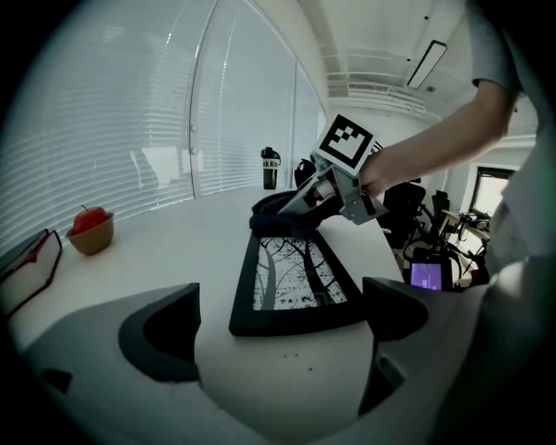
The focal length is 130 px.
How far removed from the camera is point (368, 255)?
6.88 inches

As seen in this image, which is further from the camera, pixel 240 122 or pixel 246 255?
pixel 240 122

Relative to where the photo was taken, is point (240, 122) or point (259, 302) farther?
point (240, 122)

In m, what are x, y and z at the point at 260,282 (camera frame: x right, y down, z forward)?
(-0.020, 0.060, 0.121)

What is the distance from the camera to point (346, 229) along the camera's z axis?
0.259 m

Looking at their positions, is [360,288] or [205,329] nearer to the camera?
[205,329]

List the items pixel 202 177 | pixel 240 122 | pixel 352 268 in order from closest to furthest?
pixel 352 268 < pixel 202 177 < pixel 240 122

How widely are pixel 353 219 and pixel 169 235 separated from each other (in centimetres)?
32.9

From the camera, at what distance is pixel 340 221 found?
29.9 centimetres

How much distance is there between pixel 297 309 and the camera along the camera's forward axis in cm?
9.9

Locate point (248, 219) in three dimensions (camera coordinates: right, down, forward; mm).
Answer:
(-73, -3, 292)

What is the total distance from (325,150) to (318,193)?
0.194 ft

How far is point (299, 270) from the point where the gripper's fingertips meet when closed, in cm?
3.4

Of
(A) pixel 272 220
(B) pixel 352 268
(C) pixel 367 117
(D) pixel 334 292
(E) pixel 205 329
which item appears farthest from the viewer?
(C) pixel 367 117

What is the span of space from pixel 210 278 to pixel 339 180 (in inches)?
7.57

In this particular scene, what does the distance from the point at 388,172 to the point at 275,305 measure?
0.219m

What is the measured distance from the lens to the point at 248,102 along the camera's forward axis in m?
0.622

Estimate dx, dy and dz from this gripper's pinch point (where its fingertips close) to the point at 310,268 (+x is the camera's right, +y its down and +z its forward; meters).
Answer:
(0.027, 0.002, 0.034)

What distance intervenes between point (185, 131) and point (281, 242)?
0.590m

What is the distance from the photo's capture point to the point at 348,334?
73mm

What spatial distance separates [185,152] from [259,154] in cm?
50.0

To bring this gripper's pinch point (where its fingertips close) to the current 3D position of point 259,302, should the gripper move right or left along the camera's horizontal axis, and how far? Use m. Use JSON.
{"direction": "left", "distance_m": 0.028}

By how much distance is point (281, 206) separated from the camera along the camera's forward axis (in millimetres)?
223

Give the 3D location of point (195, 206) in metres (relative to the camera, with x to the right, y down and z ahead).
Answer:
(-0.277, -0.048, 0.385)

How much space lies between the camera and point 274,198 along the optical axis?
0.237 m

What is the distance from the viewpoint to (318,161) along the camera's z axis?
0.614 ft

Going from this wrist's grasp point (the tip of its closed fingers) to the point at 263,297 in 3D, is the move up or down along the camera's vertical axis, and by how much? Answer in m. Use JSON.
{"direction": "down", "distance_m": 0.021}
